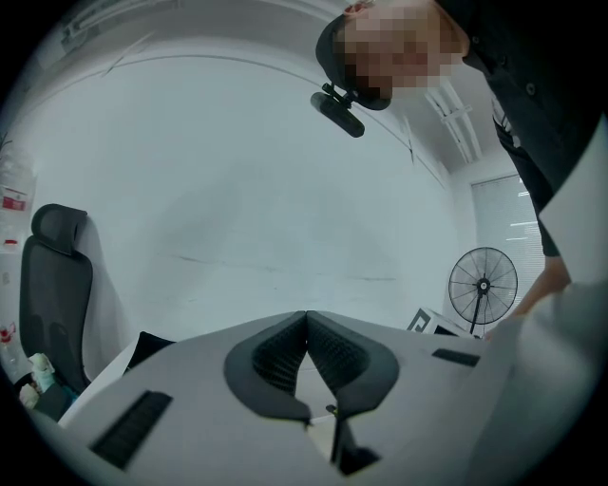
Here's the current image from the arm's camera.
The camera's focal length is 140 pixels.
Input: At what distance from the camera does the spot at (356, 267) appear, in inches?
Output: About 25.2 in.
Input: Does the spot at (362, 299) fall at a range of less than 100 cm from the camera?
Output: Yes.
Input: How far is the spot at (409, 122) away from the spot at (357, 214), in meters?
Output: Estimated: 1.480 m.
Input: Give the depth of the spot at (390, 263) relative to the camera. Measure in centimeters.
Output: Roughly 74.8 cm from the viewpoint.
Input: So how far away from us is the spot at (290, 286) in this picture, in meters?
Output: Its depth is about 0.508 m.
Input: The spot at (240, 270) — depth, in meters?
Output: About 0.441 m.
